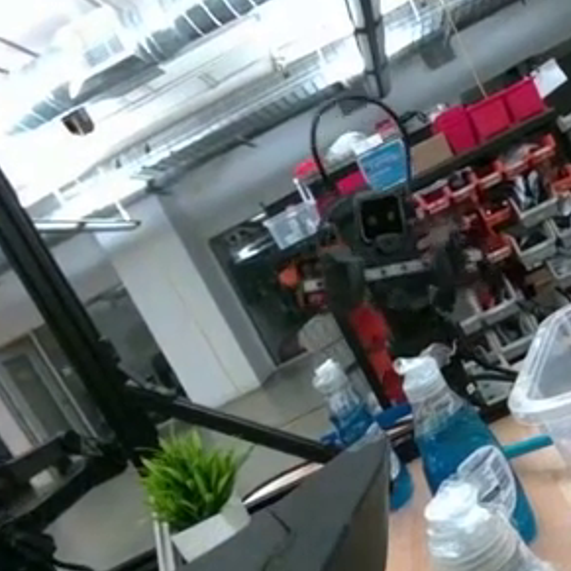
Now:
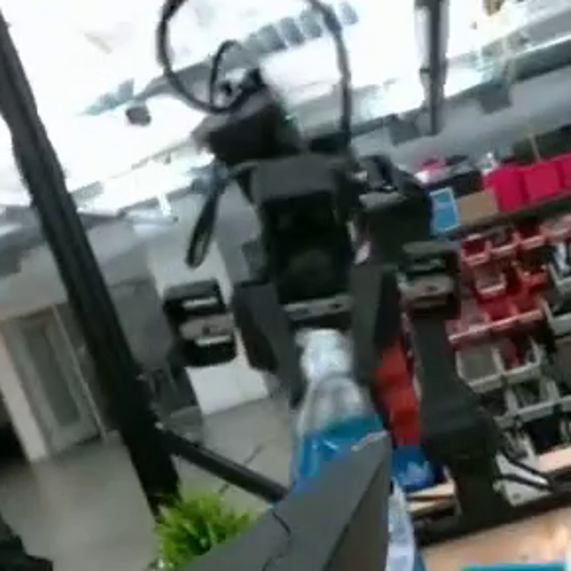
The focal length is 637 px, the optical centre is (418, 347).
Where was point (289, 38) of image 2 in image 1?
[219, 16]
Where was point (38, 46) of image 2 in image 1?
out of view
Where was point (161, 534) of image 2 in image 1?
[148, 485]
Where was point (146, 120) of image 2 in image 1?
[88, 126]
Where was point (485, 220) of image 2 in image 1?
[440, 166]
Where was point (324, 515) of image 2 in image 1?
on the gripper
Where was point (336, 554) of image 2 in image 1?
on the gripper
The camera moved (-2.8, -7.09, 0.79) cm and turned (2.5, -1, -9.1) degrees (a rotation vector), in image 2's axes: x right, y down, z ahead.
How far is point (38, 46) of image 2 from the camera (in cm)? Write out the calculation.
In image 1: out of view, so can't triangulate
Depth by eye ≈ 372.8 cm
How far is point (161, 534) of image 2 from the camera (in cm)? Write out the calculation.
In image 1: (148, 485)
Lens distortion: small
With the camera's turn undone = (148, 485) rotated by (-2.5, 1, 9.1) degrees = (138, 469)
Shift in y = 469 - 534 = -65 px
Pixels from centre = 469 - 347 = 122 px
Depth = (focal length * move down - pixels from centre * move ahead) / shift = (637 * (-7.09) - 122 * 0.79) / (-65) = (-4516.33 - 96.38) / (-65) = -4612.71 / (-65) = 71.0 cm
